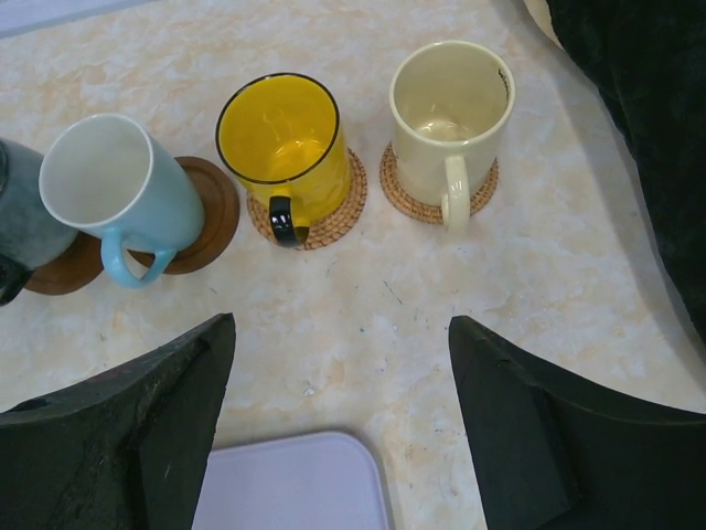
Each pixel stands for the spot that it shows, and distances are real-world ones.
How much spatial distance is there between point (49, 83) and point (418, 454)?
20.49 inches

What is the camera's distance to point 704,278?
0.890 ft

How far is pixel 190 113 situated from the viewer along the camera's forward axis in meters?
0.423

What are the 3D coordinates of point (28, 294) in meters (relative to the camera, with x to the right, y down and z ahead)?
(-0.298, 0.024, 0.391)

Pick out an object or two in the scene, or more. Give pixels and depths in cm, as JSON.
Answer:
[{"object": "yellow cup", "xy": [281, 138], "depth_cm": 36.4}, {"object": "brown coaster", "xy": [57, 271], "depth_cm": 38.4}, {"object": "cream cup", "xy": [450, 116], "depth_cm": 35.0}, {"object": "blue handle", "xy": [114, 258], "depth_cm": 27.2}, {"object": "dark coaster", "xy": [212, 210], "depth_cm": 37.9}]

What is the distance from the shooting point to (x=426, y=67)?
0.975 feet

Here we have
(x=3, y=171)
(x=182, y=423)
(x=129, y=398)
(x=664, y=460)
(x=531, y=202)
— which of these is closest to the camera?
(x=664, y=460)

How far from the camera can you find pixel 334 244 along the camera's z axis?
366 mm

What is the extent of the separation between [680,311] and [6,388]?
550 millimetres

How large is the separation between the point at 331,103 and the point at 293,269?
138 mm

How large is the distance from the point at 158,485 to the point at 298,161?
31.7 cm

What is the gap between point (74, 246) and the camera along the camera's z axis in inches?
15.31

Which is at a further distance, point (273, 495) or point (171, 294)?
point (171, 294)

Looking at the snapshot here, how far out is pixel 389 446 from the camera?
1.042ft

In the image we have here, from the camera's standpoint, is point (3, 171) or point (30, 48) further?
point (30, 48)

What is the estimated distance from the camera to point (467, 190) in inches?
10.76

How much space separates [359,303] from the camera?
0.350 meters

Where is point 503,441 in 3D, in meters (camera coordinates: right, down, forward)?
(0.035, 0.040, 0.099)
